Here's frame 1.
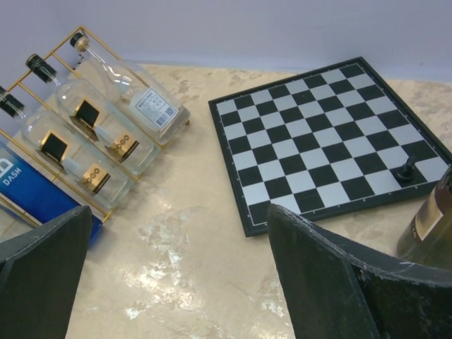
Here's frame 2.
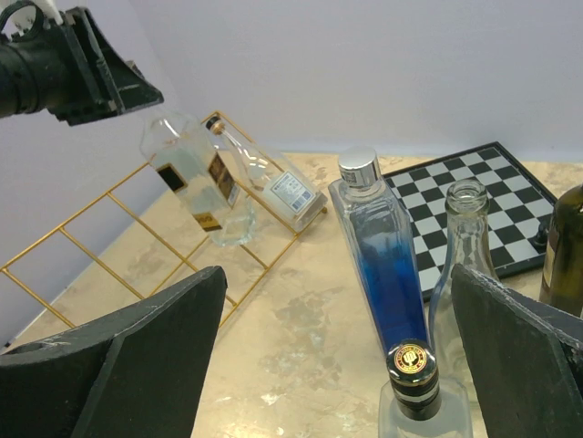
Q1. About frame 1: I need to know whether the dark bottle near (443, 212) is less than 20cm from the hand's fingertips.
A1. no

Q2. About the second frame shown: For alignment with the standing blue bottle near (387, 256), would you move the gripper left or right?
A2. right

